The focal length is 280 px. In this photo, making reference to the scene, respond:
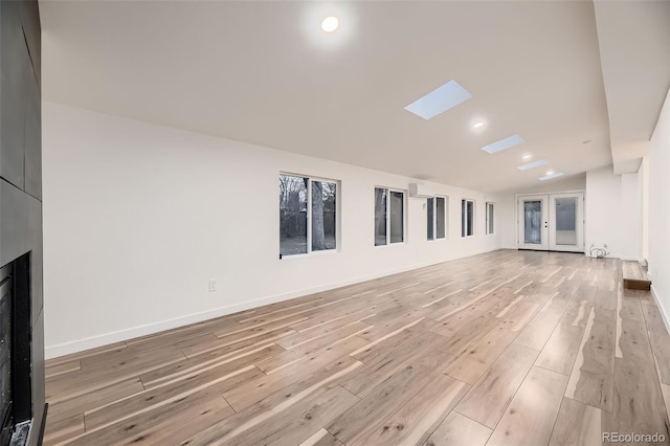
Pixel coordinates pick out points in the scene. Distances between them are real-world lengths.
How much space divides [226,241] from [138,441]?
2114mm

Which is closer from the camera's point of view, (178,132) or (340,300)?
(178,132)

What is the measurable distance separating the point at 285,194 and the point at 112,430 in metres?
2.99

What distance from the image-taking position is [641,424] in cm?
155

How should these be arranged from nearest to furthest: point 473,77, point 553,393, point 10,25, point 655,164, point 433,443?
point 10,25, point 433,443, point 553,393, point 473,77, point 655,164

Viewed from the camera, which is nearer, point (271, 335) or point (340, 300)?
point (271, 335)

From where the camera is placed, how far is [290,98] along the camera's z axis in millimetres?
2758

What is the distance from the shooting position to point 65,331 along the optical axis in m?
2.38

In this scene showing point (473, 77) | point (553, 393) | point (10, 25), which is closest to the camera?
point (10, 25)

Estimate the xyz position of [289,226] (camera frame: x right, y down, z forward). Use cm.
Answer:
(-67, 5, 408)

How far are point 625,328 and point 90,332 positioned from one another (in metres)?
5.23

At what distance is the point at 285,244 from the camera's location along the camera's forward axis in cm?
404

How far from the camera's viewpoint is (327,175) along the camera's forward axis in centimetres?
445

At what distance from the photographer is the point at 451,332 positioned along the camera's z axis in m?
2.82

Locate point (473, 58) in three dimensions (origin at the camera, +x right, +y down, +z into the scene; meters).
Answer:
(1.26, -1.49, 2.53)

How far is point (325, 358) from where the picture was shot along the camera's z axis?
231cm

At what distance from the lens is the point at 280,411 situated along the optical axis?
1.67m

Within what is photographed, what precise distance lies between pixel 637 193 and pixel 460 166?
5196mm

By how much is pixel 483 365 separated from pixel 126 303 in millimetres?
3210

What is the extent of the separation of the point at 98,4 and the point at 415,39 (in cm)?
209

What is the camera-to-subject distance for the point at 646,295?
4105 millimetres

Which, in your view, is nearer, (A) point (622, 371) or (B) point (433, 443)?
(B) point (433, 443)

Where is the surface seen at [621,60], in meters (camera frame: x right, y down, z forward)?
(2.33, -1.33, 2.27)
